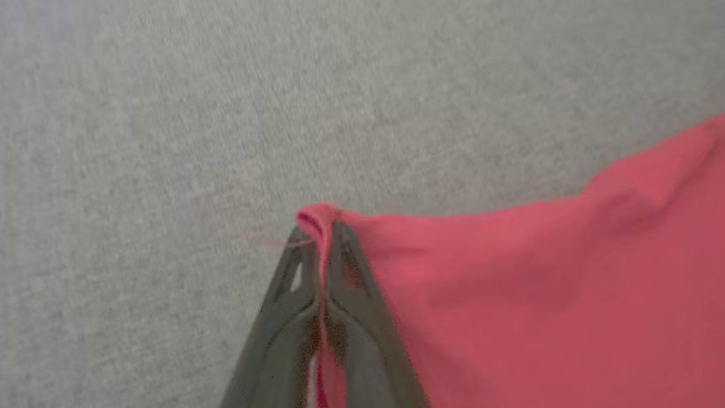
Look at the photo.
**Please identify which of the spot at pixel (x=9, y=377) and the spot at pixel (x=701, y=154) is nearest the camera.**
Pretty sure it's the spot at pixel (x=9, y=377).

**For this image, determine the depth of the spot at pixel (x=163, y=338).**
The spot at pixel (x=163, y=338) sits about 10.9 cm away.

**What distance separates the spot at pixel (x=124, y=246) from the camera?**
11.8 cm from the camera.

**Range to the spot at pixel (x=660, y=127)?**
Somewhere near 15.1 cm.

